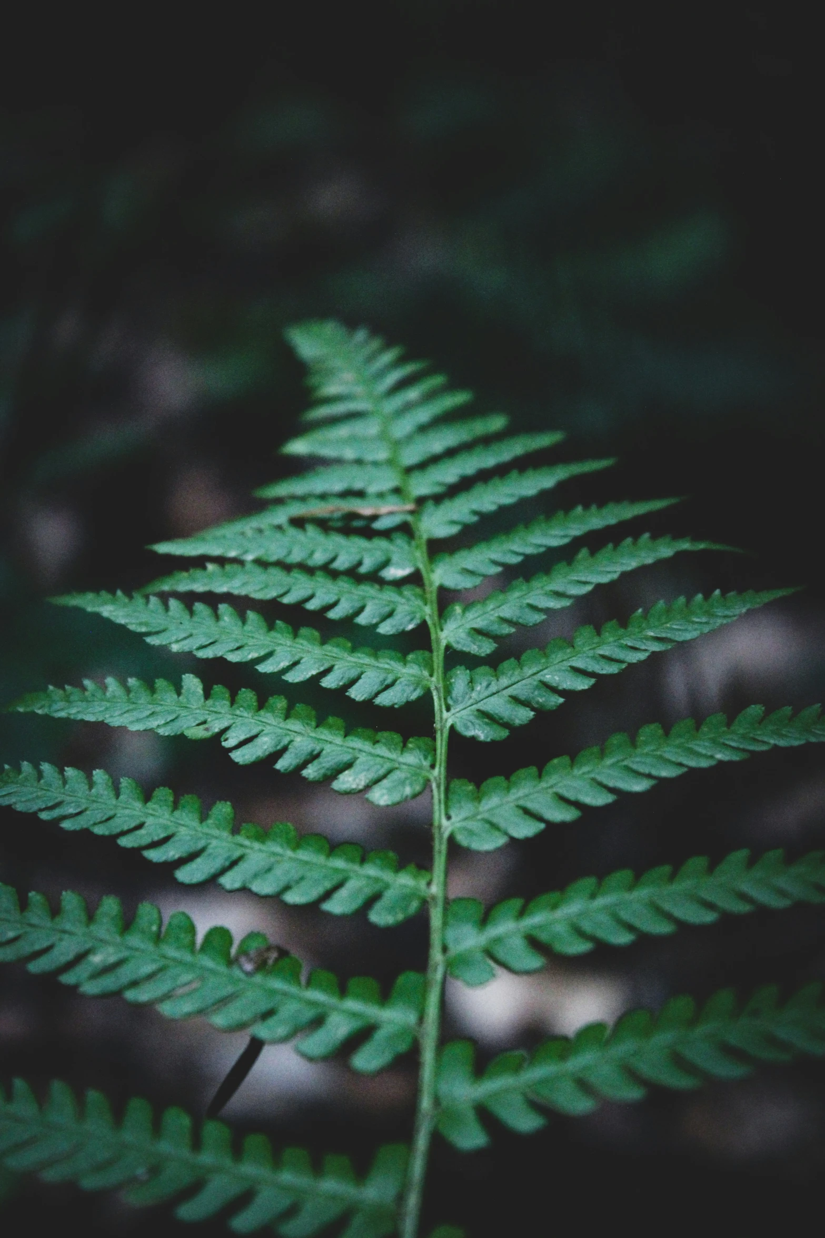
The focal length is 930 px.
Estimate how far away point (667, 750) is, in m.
0.15
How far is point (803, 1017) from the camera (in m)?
0.12
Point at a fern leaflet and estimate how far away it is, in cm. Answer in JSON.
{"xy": [252, 730], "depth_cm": 16.3}
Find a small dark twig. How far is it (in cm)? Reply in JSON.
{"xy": [235, 1077], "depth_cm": 16.1}
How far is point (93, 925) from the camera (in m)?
0.14
